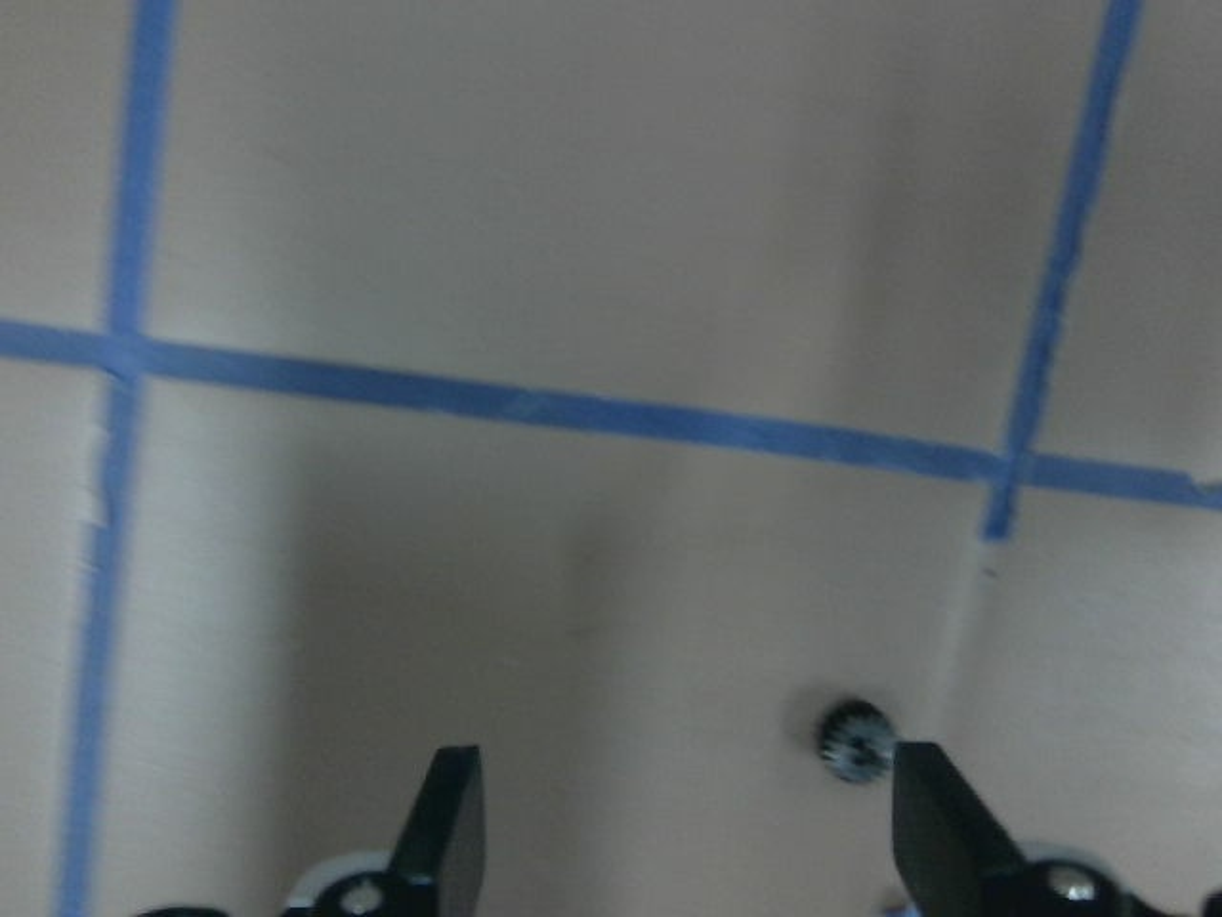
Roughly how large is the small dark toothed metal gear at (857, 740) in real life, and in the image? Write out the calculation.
Physical size ≈ 2.5 cm
Edges: (857, 700), (857, 782)
Apparent size = 782 − 700 = 82 px
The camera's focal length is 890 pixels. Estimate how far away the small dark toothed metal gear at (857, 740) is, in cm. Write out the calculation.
Distance from the camera = focal length × physical size / apparent size = 890 × 2.5 / 82 = 27.1 cm
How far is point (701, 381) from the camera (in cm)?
24.3
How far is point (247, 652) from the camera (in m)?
0.245
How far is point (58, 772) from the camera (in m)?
0.247
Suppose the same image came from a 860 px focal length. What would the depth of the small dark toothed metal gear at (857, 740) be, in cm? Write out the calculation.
Distance from the camera = focal length × physical size / apparent size = 860 × 2.5 / 82 = 26.2 cm
